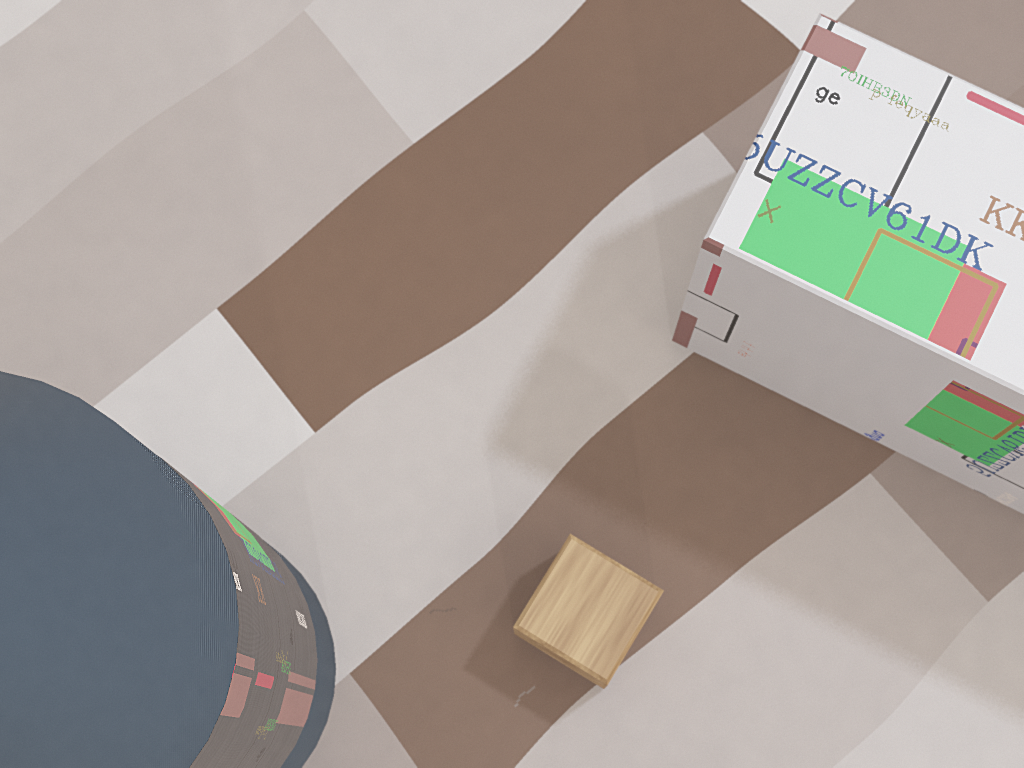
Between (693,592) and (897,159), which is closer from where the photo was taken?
(897,159)

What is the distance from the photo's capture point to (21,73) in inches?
19.21

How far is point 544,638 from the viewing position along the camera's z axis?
1.407 ft

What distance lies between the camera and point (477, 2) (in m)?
0.49

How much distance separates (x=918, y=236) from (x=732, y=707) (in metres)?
0.14

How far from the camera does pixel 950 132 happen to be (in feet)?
1.25

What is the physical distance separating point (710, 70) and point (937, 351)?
0.14 metres

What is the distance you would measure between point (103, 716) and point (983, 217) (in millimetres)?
215

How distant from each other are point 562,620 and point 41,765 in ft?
0.64

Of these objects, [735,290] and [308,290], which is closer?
[735,290]

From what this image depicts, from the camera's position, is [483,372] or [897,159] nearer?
[897,159]

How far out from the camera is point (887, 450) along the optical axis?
463 millimetres

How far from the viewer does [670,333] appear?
0.47 m

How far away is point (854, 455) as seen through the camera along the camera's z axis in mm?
463

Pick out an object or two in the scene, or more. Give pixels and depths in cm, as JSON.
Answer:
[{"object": "cube", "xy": [587, 611], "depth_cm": 43.0}]

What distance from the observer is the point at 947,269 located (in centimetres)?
37.5

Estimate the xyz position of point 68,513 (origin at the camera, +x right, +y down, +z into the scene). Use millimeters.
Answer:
(-61, 18, 249)

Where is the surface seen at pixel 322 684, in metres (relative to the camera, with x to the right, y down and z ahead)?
(-0.045, 0.071, 0.428)
